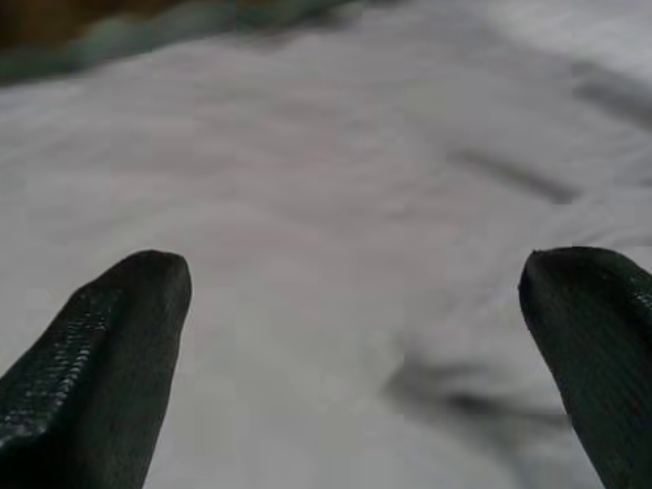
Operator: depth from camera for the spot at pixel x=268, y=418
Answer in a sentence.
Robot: The distance between the lens and the spot at pixel x=268, y=418 is 37.6cm.
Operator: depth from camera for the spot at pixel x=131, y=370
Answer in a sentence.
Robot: The distance between the lens and the spot at pixel x=131, y=370 is 7.4cm.
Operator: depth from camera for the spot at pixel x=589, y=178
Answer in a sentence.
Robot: The distance between the lens and the spot at pixel x=589, y=178 is 52.8cm.
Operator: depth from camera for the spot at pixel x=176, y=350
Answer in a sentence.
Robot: The distance between the lens and the spot at pixel x=176, y=350 is 10.5cm.
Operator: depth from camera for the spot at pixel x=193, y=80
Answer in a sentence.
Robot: The distance between the lens and the spot at pixel x=193, y=80 is 84.7cm.
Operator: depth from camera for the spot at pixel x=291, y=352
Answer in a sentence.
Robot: The distance between the lens and the spot at pixel x=291, y=352 is 42.3cm.
